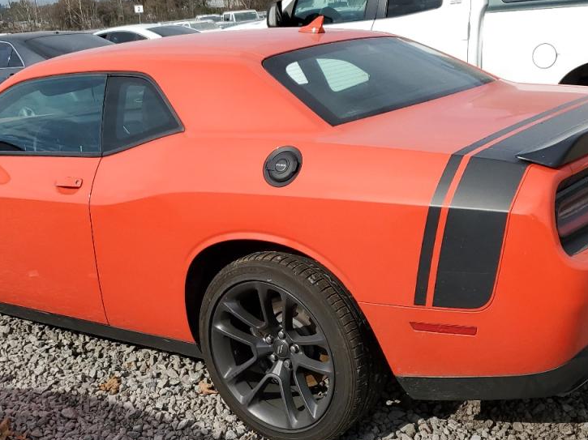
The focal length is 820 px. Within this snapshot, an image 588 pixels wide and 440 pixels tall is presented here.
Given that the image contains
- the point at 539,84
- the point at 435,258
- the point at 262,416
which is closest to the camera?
the point at 435,258

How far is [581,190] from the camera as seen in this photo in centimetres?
273

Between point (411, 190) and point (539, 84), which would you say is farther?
point (539, 84)

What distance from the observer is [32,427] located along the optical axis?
360 centimetres

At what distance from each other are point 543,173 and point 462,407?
1298 mm

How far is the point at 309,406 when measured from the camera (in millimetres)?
3152

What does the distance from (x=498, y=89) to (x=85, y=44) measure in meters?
8.21

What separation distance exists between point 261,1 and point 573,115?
188ft

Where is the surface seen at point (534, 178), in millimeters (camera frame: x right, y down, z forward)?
(738, -127, 2551)

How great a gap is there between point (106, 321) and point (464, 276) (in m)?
1.84

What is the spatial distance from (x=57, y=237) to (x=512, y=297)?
2111mm

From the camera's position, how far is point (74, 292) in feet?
12.5

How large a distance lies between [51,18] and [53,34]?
165 feet

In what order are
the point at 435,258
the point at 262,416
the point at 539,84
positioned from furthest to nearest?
the point at 539,84 > the point at 262,416 > the point at 435,258

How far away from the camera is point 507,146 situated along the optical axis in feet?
8.95

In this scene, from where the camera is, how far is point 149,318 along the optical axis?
3589 millimetres

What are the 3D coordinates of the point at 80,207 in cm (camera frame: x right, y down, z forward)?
(-94, -6, 359)

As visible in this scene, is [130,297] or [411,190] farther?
[130,297]

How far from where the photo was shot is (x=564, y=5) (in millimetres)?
6563

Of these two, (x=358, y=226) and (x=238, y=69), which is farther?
(x=238, y=69)

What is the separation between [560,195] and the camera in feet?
8.63

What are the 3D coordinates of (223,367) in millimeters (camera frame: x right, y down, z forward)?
(-291, 608, 3361)

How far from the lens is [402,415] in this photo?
11.2ft
